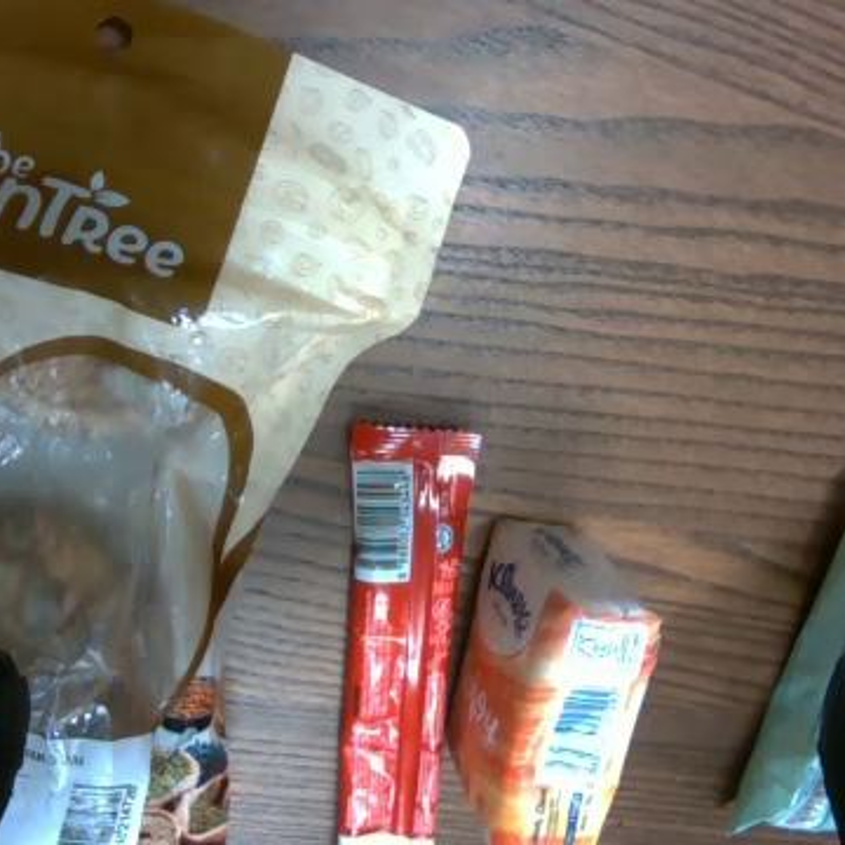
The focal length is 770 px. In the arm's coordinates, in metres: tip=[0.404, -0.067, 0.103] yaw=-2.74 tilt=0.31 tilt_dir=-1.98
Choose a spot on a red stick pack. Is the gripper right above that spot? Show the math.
Red stick pack: pixel (409, 461)
Spot straight below the gripper: (314, 453)
Gap right in the image ≈ 0.023 m
Gap up in the image ≈ -0.001 m
Image right, in the arm's axes = (cos(yaw), sin(yaw)) = (cos(-2.74), sin(-2.74)) = (-0.920, -0.391)
Image up, in the arm's axes = (-sin(yaw), cos(yaw)) = (0.391, -0.920)
Move = gap right * image right + gap up * image up = 0.023 * (-0.920, -0.391) + (-0.001) * (0.391, -0.920) = (-0.022, -0.008) m
New position = tip + move = (0.404, -0.067) + (-0.022, -0.008) = (0.382, -0.075) m
Length of the move = sqrt((-0.022)^2 + (-0.008)^2) = 0.023 m
Lined up (within 0.02 m)? 0.023 >= 0.02, so no
